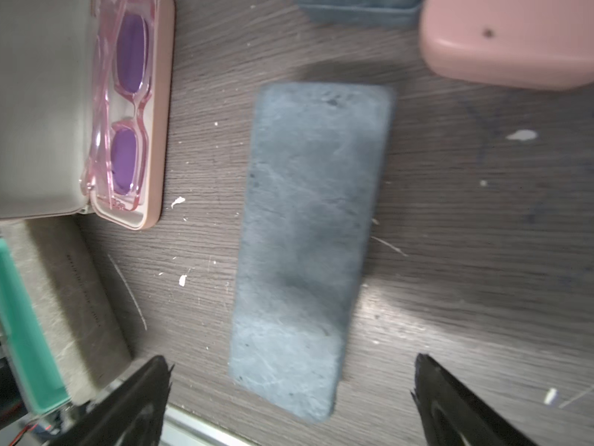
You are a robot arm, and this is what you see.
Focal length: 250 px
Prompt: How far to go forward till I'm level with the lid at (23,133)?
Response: about 11.7cm

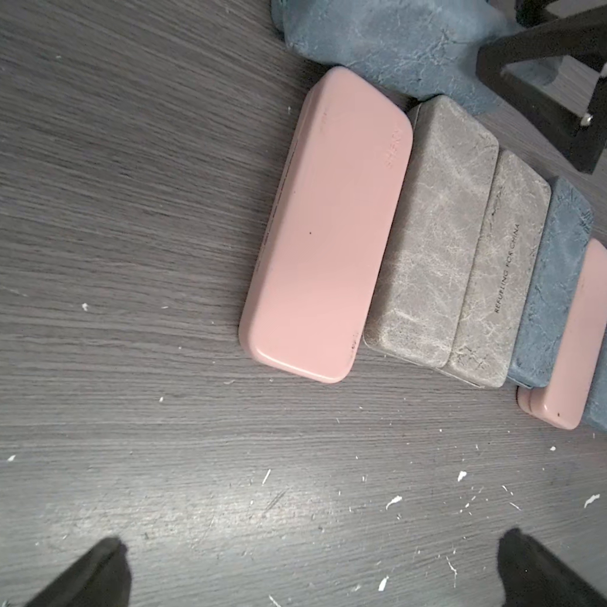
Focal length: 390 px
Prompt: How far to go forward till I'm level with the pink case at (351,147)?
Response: about 17.8cm

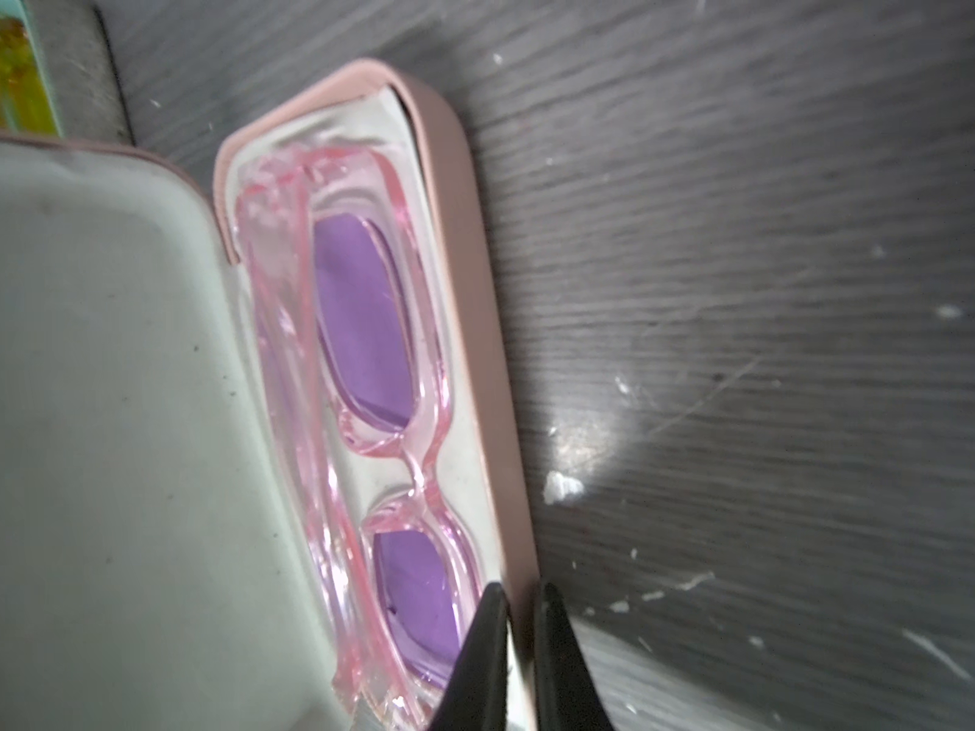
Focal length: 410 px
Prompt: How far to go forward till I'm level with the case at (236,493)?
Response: about 2.9cm

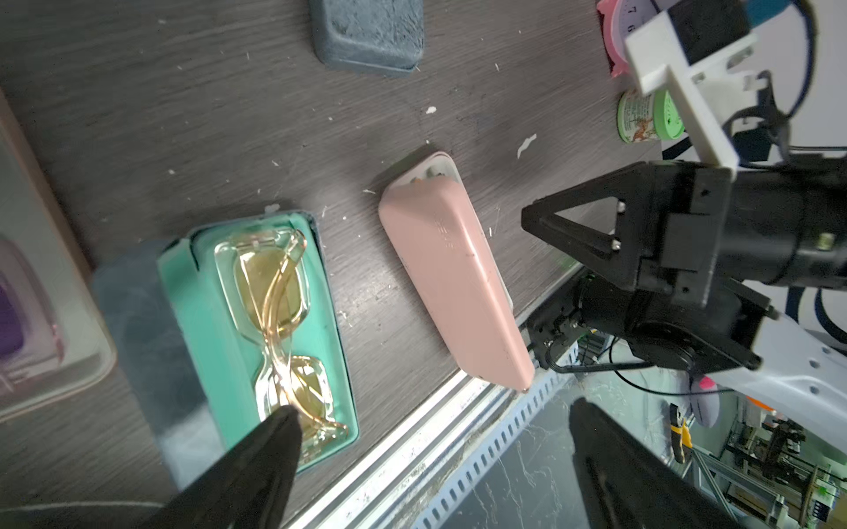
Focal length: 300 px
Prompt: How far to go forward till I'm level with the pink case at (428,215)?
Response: about 10.2cm

